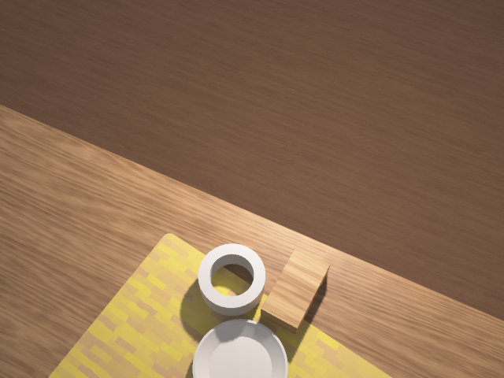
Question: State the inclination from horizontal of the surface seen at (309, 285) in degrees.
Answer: 0

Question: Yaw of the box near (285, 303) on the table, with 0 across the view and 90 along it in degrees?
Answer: 61

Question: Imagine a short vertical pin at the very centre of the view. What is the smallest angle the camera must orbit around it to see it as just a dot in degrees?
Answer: 28

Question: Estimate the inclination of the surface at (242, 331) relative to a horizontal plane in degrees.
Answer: 34

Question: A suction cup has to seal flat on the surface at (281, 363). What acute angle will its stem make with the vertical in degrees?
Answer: 36

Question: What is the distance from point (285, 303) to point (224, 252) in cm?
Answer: 13.8

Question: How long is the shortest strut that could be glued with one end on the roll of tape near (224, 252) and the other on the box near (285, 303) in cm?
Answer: 1.3

